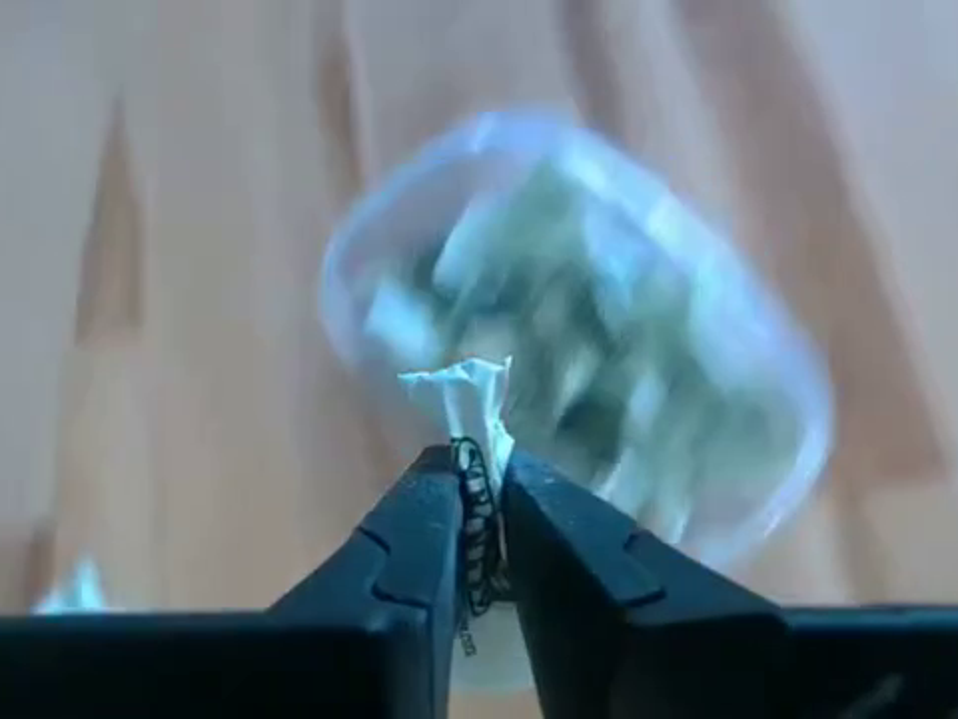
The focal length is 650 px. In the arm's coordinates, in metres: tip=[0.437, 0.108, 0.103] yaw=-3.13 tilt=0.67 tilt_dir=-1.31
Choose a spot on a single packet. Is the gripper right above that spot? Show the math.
Single packet: pixel (466, 400)
Where the gripper would land: (516, 510)
Gap right in the picture ~ -0.001 m
Gap up in the picture ~ 0.009 m
Picture right, in the arm's axes = (cos(yaw), sin(yaw)) = (cos(-3.13), sin(-3.13)) = (-1.000, -0.012)
Picture up, in the arm's axes = (-sin(yaw), cos(yaw)) = (0.012, -1.000)
Move = gap right * picture right + gap up * picture up = -0.001 * (-1.000, -0.012) + 0.009 * (0.012, -1.000) = (0.001, -0.009) m
Goal = tip + move = (0.437, 0.108) + (0.001, -0.009) = (0.438, 0.099) m
Length of the move = sqrt(0.001**2 + (-0.009)**2) = 0.009 m
Lined up (within 0.02 m)? 0.009 < 0.02, so yes
